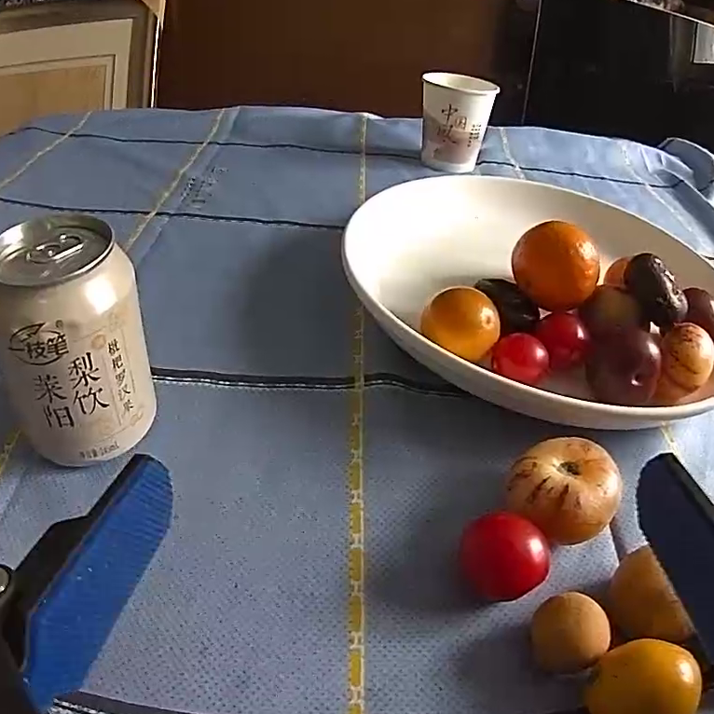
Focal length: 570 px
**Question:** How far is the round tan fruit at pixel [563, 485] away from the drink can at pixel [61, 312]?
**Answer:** I'd say 18.7 centimetres.

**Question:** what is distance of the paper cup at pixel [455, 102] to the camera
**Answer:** Close to 49.1 centimetres.

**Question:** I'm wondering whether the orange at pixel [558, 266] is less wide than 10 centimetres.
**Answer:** Yes

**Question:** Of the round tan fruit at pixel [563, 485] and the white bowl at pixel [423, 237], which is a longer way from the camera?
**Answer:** The white bowl is further.

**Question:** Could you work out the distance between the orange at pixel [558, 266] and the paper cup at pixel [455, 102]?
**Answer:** Roughly 27.0 centimetres in a straight line.

